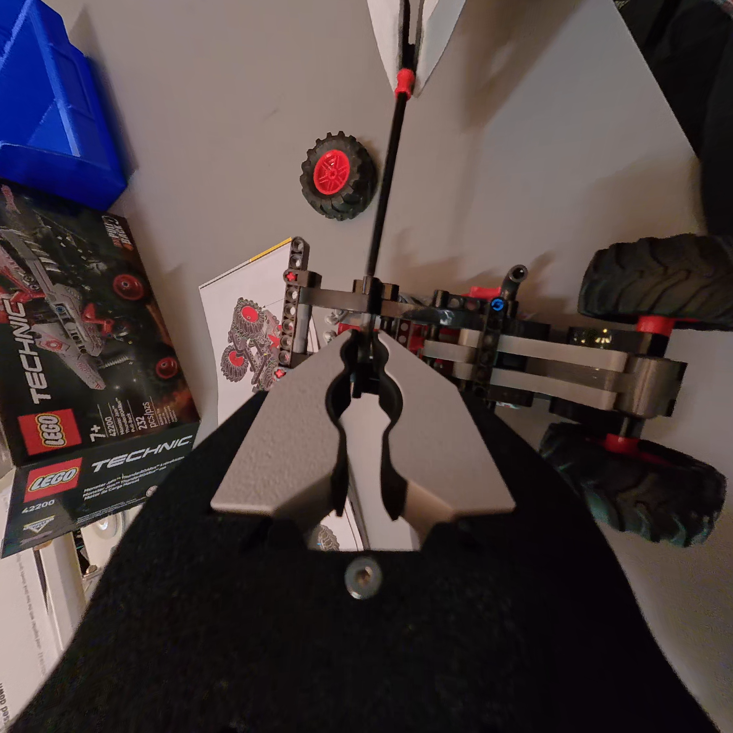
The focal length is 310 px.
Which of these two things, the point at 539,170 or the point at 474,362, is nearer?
the point at 474,362

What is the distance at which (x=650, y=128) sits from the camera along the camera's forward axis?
16.9 cm

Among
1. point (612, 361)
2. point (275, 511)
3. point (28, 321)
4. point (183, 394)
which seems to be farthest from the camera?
point (183, 394)

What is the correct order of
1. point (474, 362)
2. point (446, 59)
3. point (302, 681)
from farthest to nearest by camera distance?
point (446, 59)
point (474, 362)
point (302, 681)

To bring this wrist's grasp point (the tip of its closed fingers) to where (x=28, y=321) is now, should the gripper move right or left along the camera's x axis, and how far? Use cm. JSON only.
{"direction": "left", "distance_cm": 27.2}

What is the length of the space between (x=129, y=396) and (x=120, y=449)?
0.159 ft

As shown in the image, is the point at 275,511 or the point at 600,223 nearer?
the point at 275,511

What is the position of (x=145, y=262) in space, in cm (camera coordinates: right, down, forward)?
(-25.8, -12.2, 35.8)

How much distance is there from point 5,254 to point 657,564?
0.516 metres

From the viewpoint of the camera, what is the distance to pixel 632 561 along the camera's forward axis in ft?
0.605

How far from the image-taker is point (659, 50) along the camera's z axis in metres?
0.166

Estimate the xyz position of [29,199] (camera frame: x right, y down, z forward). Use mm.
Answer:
(-314, -156, 287)

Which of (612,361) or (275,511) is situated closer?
(275,511)

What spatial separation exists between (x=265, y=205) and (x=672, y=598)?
15.87 inches

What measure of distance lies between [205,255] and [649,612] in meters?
0.443

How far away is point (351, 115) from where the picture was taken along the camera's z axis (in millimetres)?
241

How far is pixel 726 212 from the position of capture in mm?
154

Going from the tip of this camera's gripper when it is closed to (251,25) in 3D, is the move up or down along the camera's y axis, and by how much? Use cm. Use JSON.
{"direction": "up", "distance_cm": 29.1}

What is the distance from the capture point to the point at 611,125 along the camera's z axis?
0.176 metres

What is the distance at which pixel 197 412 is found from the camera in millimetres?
336

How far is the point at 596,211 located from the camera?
0.181m

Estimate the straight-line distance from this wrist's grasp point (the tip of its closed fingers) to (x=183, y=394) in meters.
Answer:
0.270

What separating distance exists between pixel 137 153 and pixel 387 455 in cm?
46.5

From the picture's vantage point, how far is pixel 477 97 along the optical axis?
0.668 ft

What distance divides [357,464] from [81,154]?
0.410 meters

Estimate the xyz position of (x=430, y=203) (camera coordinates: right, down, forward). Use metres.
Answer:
(0.046, -0.117, 0.221)

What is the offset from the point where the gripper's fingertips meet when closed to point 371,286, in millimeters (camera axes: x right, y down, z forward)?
(2, -21, -16)
